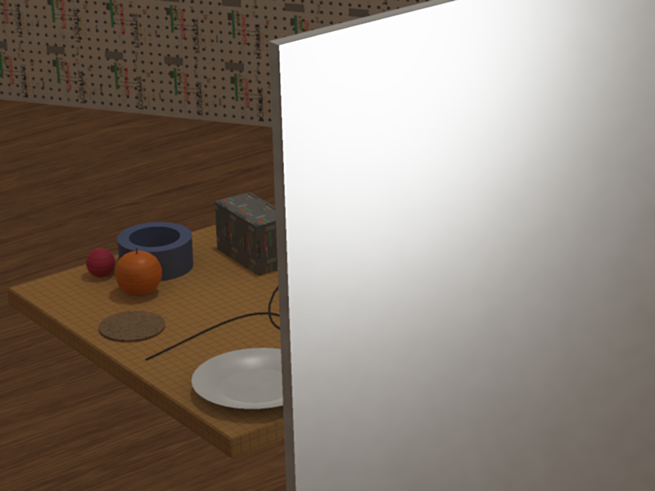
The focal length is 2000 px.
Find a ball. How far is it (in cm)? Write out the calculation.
Position in the image: (100, 263)
Edge pixels: (86, 262), (115, 262)
Span in the image = 115 - 86 = 29 px
True span ~ 4.2 cm
Distance = focal length * true span / span in the image = 2000 * 4.2 / 29 = 289.7 cm
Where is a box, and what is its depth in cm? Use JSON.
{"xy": [247, 231], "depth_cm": 292.9}
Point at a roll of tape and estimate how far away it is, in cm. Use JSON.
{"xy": [160, 245], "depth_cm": 300.5}
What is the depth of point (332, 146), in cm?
224.0
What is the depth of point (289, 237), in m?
2.25
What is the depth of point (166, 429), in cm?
440.6
